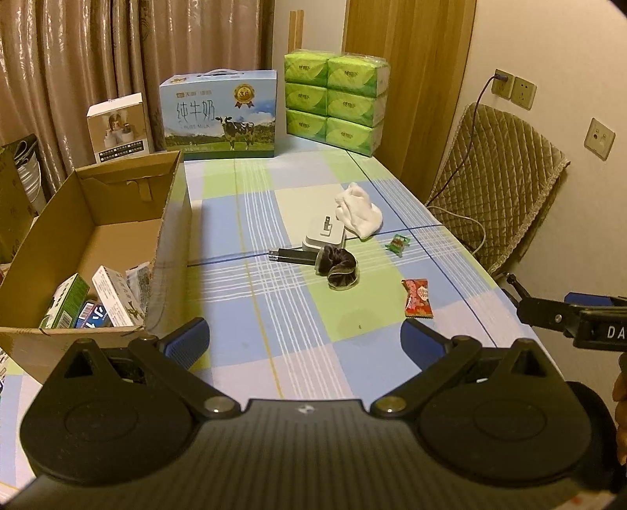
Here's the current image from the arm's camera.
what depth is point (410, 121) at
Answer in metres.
Depth: 0.902 metres.
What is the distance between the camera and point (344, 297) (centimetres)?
40.0 centimetres, roughly.
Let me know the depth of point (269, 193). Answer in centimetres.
Approximately 57.7 centimetres.
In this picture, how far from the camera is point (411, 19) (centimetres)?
63.9 centimetres, roughly.
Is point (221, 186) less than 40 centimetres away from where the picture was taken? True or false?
false
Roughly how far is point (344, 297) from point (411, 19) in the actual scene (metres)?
Around 0.840 metres, point to point.
